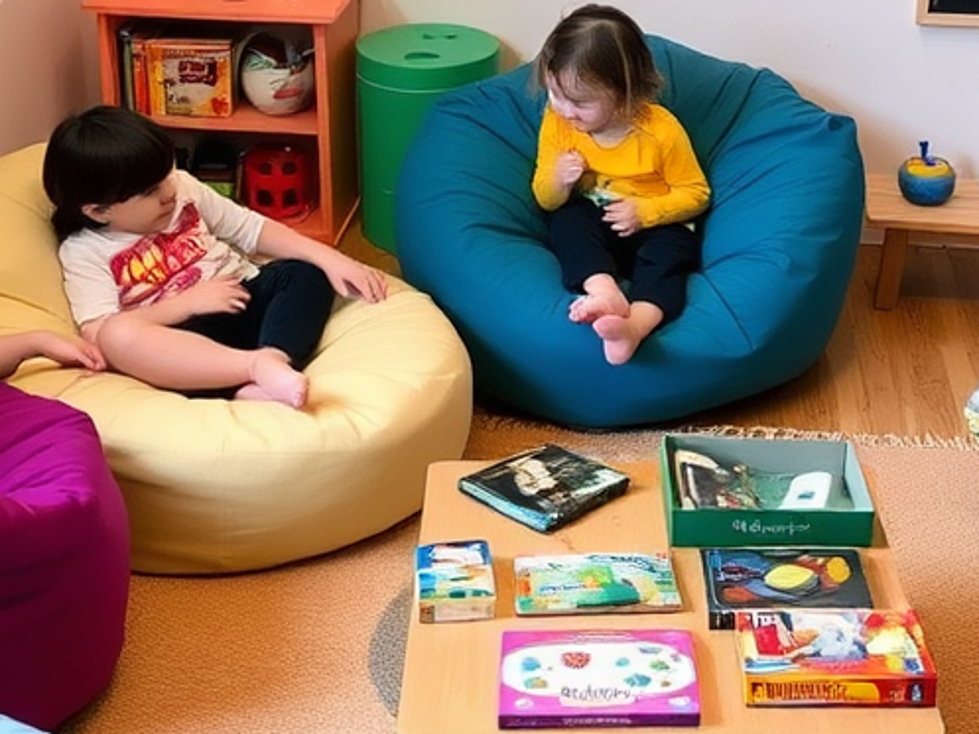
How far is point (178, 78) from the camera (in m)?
4.188
